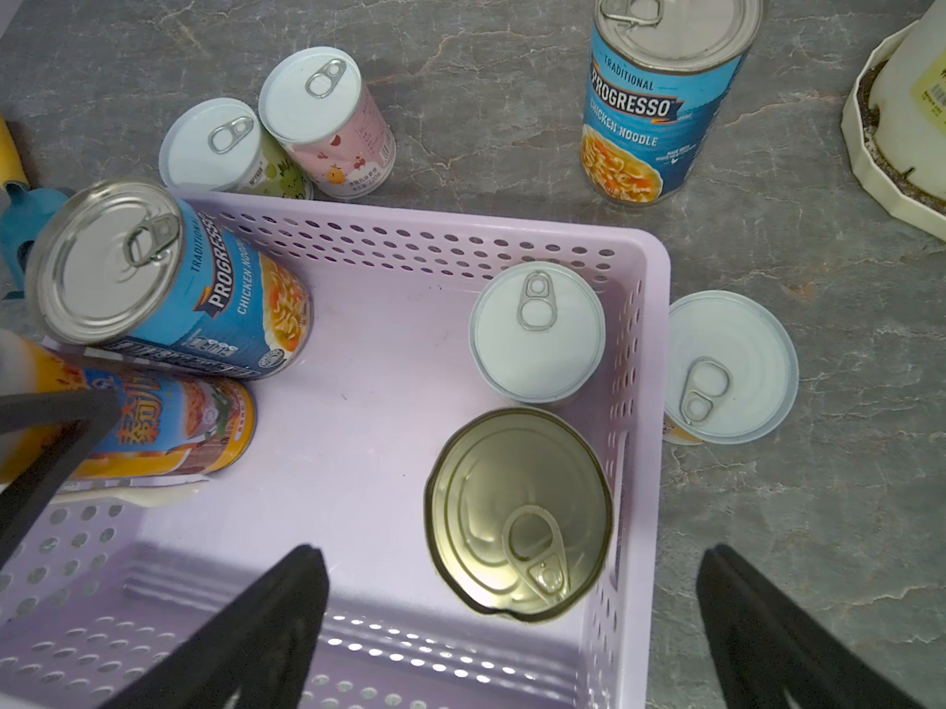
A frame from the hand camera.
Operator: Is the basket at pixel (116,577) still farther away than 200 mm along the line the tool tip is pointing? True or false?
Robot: false
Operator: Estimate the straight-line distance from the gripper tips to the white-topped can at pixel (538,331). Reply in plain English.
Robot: It's 134 mm.
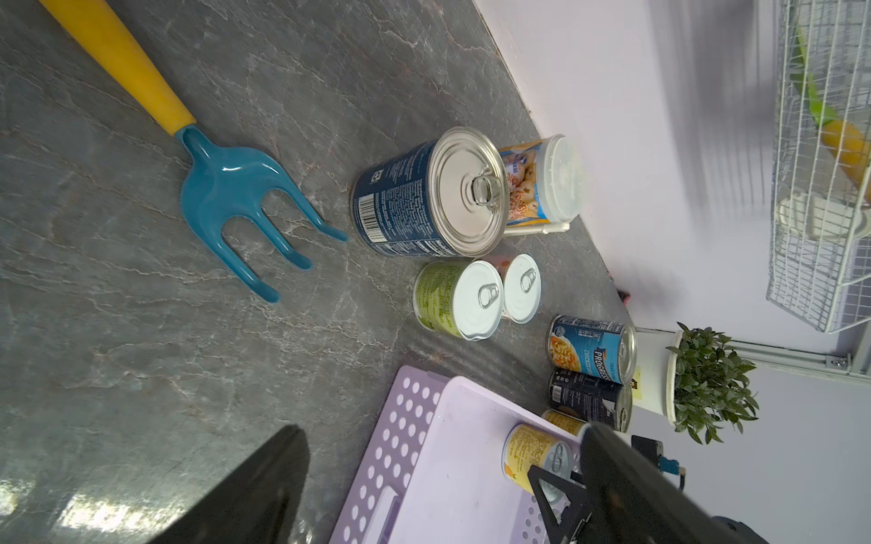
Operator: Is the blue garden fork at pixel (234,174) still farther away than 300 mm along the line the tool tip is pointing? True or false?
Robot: false
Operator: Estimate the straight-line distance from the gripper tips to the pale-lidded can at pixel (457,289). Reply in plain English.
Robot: It's 188 mm.
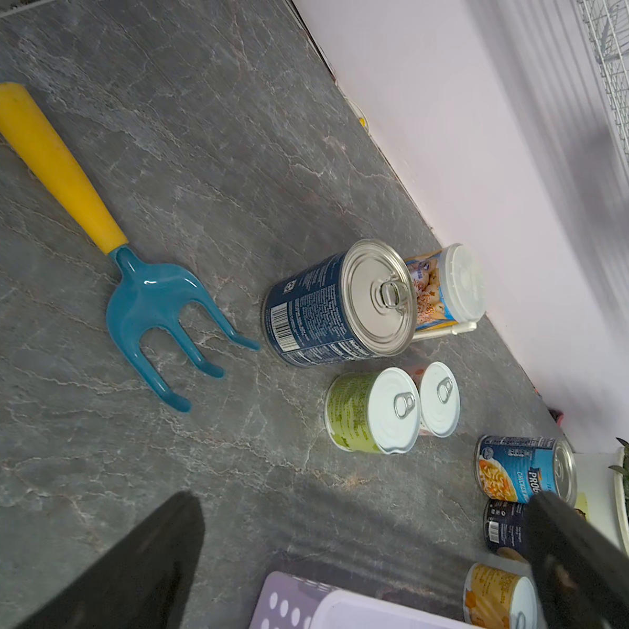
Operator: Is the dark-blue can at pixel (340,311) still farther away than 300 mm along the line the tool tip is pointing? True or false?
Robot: false
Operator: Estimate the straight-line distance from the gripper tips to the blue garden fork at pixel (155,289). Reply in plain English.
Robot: It's 222 mm.
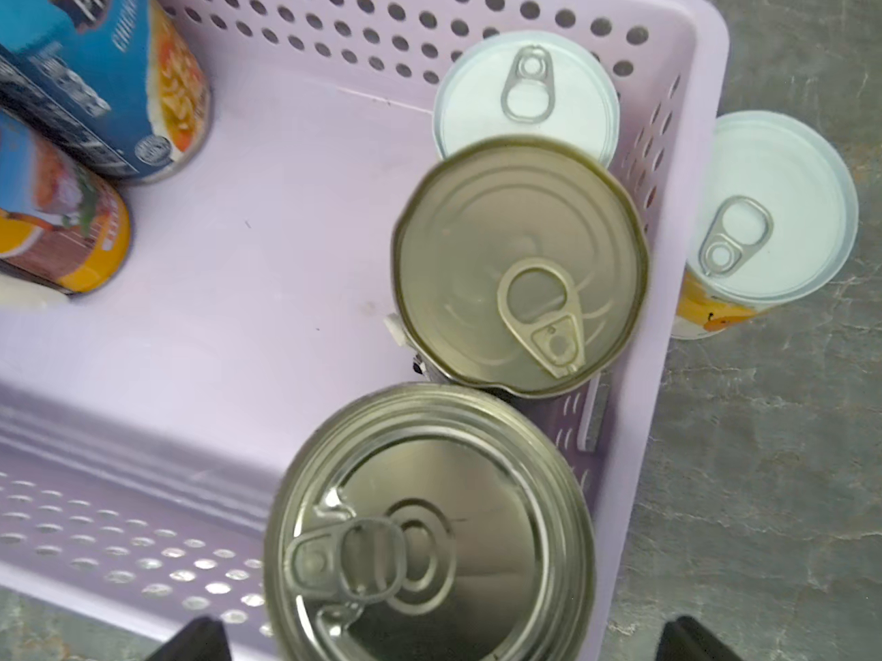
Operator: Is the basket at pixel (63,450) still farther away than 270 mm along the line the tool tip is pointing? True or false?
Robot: false
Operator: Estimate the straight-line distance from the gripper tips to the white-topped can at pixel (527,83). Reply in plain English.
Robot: It's 194 mm.
